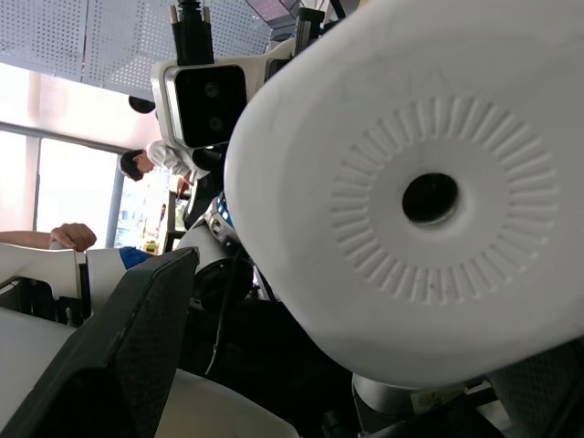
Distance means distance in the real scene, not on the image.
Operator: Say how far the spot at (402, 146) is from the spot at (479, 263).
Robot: approximately 2.5cm
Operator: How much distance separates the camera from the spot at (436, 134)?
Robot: approximately 6.2cm
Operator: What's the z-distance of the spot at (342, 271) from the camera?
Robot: approximately 6.6cm
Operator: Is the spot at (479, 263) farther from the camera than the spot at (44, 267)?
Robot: no
